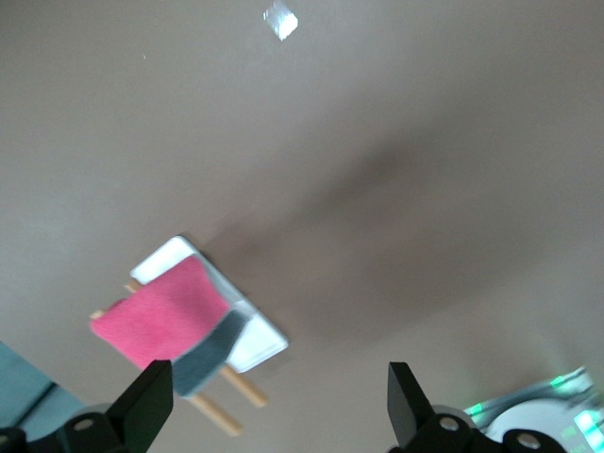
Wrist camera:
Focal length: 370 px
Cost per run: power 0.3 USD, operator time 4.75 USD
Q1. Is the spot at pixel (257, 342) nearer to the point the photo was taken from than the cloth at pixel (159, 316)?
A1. no

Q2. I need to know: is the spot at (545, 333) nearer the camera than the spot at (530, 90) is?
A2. no

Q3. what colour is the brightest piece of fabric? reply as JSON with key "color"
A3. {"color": "pink"}

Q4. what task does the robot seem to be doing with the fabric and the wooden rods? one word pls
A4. Hanging

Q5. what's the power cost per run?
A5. Power costs 0.3 USD per run.

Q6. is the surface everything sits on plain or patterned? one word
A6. Plain

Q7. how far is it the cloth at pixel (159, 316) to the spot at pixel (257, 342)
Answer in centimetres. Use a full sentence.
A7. As the crow flies, the cloth at pixel (159, 316) to the spot at pixel (257, 342) is 19.3cm.

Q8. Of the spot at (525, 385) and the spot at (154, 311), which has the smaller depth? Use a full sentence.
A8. Of the spot at (525, 385) and the spot at (154, 311), the camera is closer to the spot at (154, 311).

